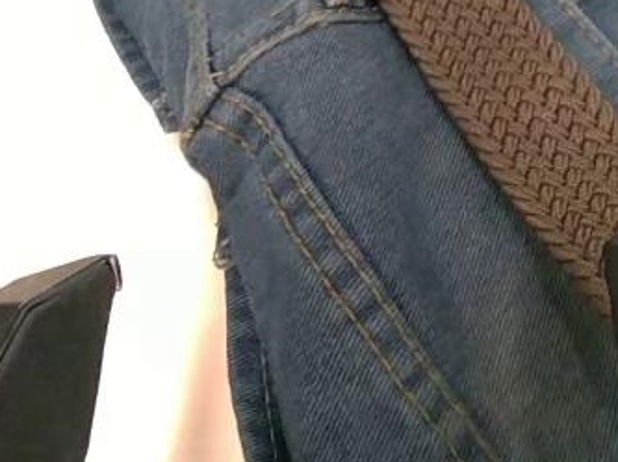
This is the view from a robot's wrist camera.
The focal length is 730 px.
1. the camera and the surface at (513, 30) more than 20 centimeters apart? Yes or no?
no
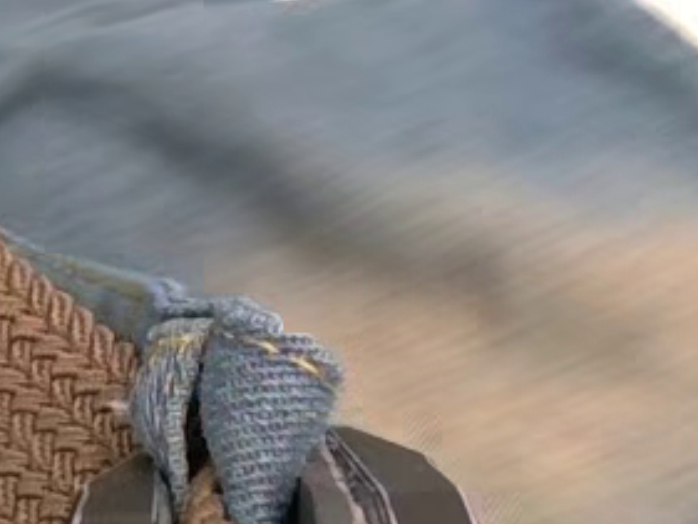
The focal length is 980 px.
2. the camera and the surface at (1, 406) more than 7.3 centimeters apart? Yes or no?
yes
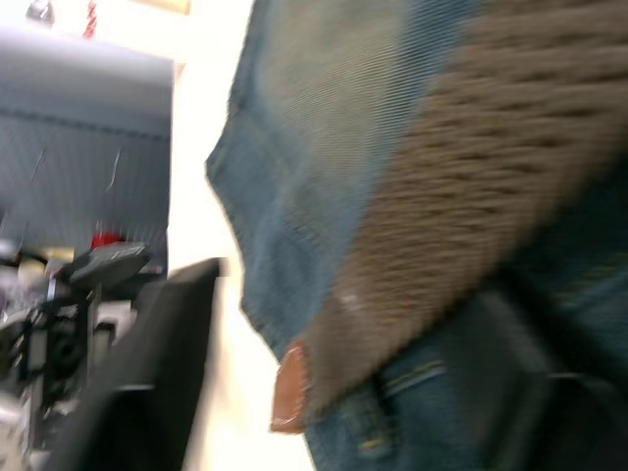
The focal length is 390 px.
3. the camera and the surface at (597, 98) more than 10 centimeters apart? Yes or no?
no
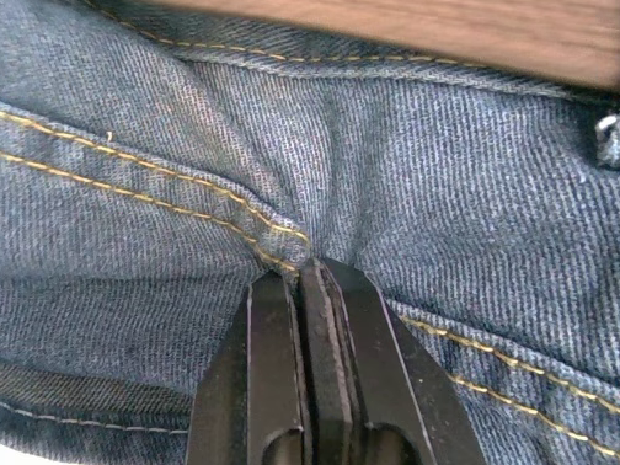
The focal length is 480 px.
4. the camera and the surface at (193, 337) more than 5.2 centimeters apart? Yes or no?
yes
